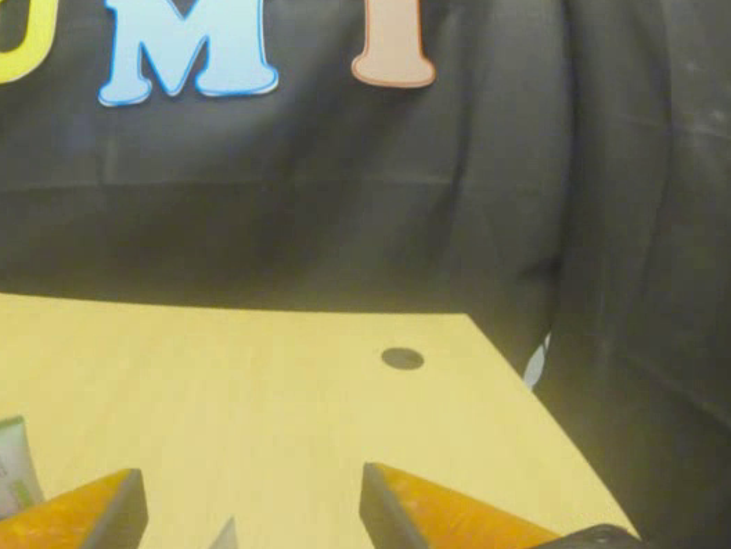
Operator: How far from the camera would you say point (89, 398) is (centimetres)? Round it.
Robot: 39 cm.
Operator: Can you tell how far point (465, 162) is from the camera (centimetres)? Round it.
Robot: 75 cm.
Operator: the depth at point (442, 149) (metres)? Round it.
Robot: 0.75 m.
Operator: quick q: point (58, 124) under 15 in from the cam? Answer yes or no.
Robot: No.
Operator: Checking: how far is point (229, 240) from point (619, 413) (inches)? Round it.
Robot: 29 in.
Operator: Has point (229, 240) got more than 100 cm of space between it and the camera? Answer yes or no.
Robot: No.
